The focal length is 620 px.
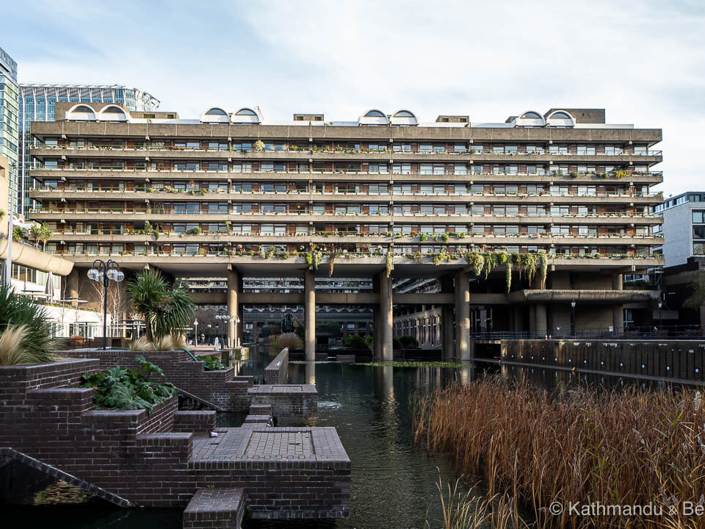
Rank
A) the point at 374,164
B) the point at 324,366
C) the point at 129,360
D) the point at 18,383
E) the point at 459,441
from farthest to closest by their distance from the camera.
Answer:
the point at 374,164, the point at 324,366, the point at 129,360, the point at 459,441, the point at 18,383

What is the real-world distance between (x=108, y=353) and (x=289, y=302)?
49.7 metres

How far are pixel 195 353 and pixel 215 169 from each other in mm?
40270

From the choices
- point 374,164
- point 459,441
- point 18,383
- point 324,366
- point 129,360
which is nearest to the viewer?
point 18,383

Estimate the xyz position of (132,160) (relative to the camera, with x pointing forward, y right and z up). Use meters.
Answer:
(63.43, -22.38, 10.58)

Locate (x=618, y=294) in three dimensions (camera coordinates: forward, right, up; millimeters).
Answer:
(66104, 28105, -3137)

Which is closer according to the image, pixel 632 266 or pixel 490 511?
pixel 490 511

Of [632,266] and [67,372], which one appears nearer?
[67,372]

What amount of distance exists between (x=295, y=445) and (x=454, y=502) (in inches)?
117

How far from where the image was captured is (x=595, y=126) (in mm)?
68719

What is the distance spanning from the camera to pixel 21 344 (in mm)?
11106

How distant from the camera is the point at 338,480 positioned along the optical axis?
31.6 ft

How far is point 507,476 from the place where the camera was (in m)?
11.4

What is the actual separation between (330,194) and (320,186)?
5.05ft

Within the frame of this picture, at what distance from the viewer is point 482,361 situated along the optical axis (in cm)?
6483

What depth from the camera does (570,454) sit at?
9645 mm

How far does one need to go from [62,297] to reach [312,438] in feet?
178

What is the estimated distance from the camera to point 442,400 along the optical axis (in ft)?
65.2

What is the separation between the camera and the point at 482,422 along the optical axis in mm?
14401

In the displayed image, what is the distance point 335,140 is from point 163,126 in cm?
1757

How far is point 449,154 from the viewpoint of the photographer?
212ft

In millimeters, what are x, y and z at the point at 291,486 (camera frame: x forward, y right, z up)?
(9596, -943, -3415)

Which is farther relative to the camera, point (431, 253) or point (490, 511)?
point (431, 253)
